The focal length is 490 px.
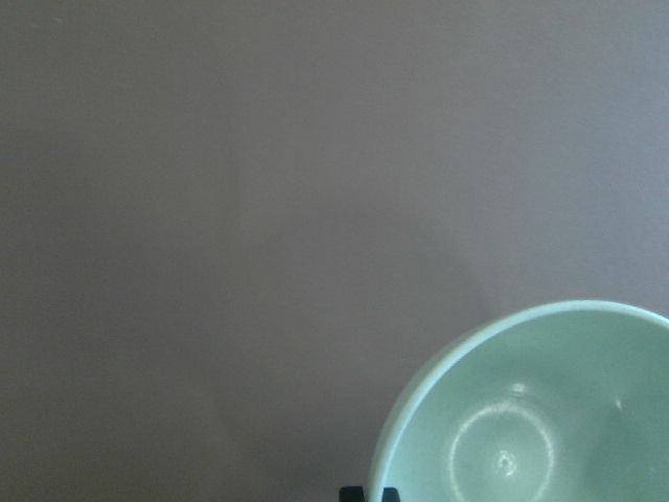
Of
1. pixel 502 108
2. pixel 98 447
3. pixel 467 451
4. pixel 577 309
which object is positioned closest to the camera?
pixel 577 309

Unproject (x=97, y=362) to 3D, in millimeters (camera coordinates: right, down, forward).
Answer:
(-107, 49, 219)

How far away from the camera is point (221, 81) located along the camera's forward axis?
23.4cm

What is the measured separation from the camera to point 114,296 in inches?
8.74

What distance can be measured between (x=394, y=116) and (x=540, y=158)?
8.1 cm

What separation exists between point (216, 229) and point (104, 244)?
51 millimetres

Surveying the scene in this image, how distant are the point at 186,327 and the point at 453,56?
7.43 inches

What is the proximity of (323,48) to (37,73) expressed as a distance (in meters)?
0.134

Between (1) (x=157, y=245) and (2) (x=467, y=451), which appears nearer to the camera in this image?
(2) (x=467, y=451)

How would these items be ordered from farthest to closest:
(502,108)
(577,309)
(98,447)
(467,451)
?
(502,108) → (98,447) → (467,451) → (577,309)

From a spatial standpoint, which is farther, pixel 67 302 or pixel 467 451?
pixel 67 302

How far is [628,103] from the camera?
0.263 m

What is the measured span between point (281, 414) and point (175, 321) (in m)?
0.066

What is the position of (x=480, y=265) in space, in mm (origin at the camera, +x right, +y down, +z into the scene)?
(74, 6, 247)

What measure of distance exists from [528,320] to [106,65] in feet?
0.709

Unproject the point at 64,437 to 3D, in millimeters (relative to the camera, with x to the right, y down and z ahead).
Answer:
(-121, 82, 216)

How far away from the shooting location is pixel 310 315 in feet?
0.764

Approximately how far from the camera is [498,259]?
24.8 centimetres

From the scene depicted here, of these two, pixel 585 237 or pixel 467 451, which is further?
pixel 585 237

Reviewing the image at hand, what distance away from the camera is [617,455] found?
18.8 cm

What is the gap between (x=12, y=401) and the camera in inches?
8.40

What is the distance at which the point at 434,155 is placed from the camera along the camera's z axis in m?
0.246

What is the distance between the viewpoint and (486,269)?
247 mm
